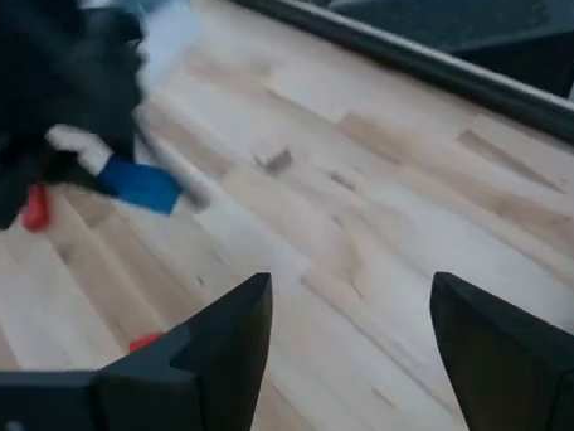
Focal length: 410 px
### Quick one: pixel (336, 241) nearer the lens than pixel (494, 390)?
A. No
B. Yes
A

### How far from pixel (466, 184) is pixel (79, 295)?
A. 248mm
B. 641mm
C. 398mm
C

### camera to pixel (185, 357) distance pls
A. 233mm
B. 64mm
C. 122mm
B

### Tell me: pixel (392, 328) or pixel (258, 266), which is nearer the camera?
A. pixel (258, 266)
B. pixel (392, 328)
B

### Would you say pixel (466, 184) lies more than 700mm from where the camera is?
A. Yes
B. No
B

### Taking depth into account, what's the distance between pixel (392, 328) and pixel (336, 241)?
A. 304mm
B. 205mm
C. 138mm
D. 93mm
D

